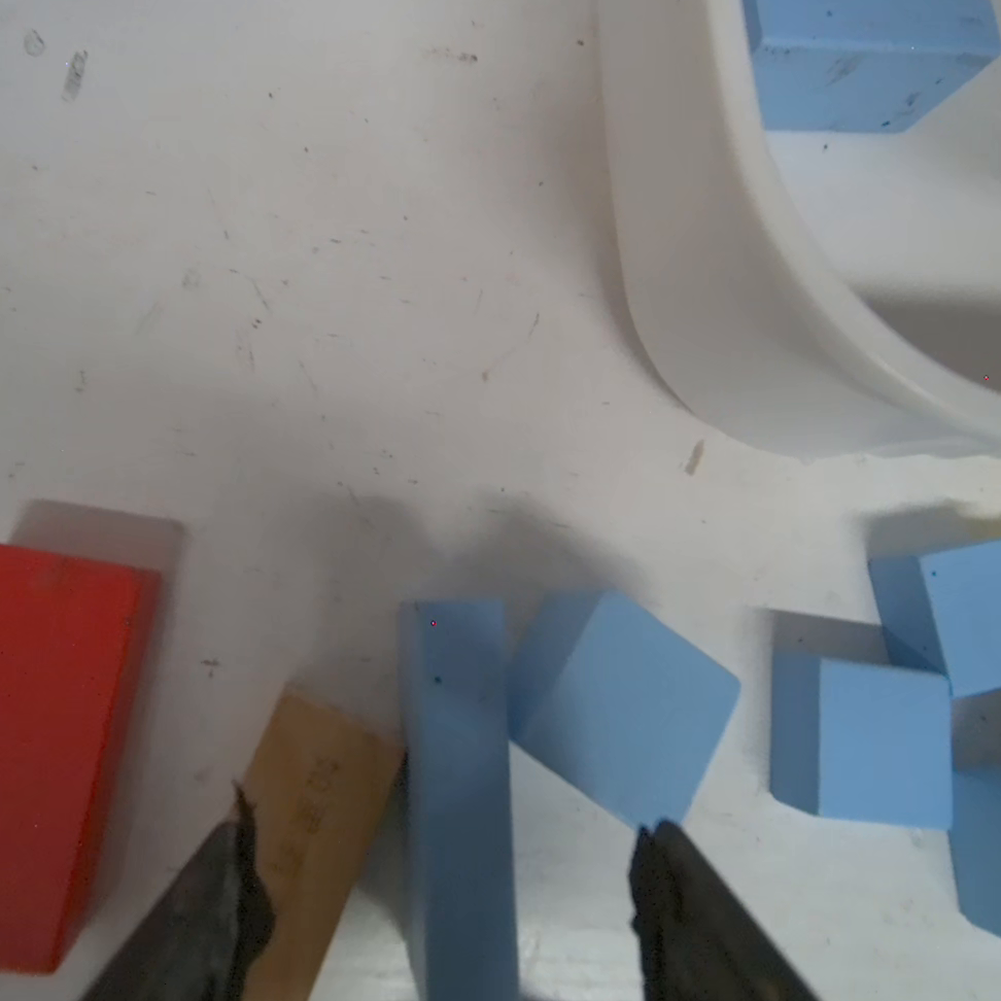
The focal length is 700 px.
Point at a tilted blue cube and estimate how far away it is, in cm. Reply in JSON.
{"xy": [621, 702], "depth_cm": 11.6}
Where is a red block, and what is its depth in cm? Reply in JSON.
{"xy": [11, 755], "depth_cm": 11.2}
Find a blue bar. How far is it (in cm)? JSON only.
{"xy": [455, 800], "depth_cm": 11.0}
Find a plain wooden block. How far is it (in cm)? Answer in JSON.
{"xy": [316, 789], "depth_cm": 11.9}
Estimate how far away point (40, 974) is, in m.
0.108
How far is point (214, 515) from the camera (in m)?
0.139
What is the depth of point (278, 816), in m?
0.118
